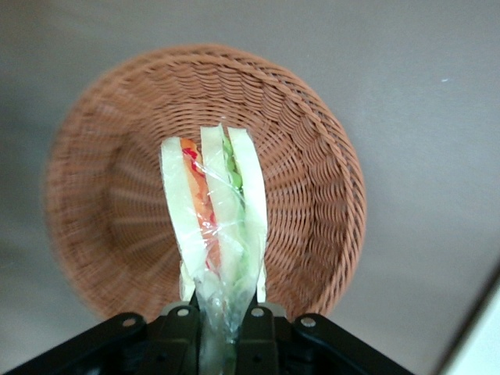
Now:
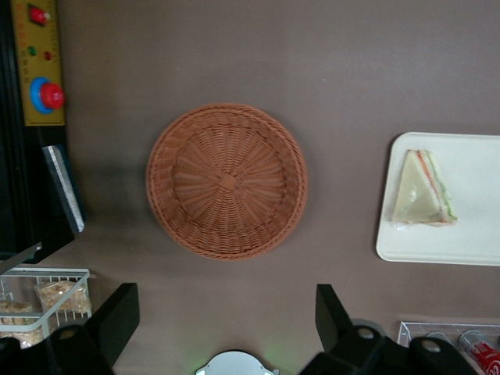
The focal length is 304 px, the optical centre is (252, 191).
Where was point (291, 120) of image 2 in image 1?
[357, 135]
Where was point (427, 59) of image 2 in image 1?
out of view
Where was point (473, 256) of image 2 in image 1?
out of view
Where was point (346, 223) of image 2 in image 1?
[389, 343]
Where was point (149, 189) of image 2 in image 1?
[50, 175]
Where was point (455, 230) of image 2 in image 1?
out of view
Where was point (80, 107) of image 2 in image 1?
out of view
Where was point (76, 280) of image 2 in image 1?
out of view
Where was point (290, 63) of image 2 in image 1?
[392, 28]
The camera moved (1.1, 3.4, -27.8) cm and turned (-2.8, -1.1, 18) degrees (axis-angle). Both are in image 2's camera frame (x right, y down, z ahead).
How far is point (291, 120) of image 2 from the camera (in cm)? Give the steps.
In image 1: (357, 135)
Lens distortion: small
With the camera's turn undone = (357, 135) rotated by (2.8, 1.1, -18) degrees = (340, 88)
Parallax in x = 340 − 291 = 49 px
Pixels from centre = 340 − 252 = 88 px
Depth = (focal length × move right − pixels from centre × move ahead) ÷ parallax = (304 × 1.1 − 88 × (-27.8)) ÷ 49 = (334.4 − (-2446.4)) ÷ 49 = 2780.8 ÷ 49 = 56.8 cm
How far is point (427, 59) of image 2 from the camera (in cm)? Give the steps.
In image 1: out of view, so can't triangulate
Estimated depth ≈ 53.7 cm
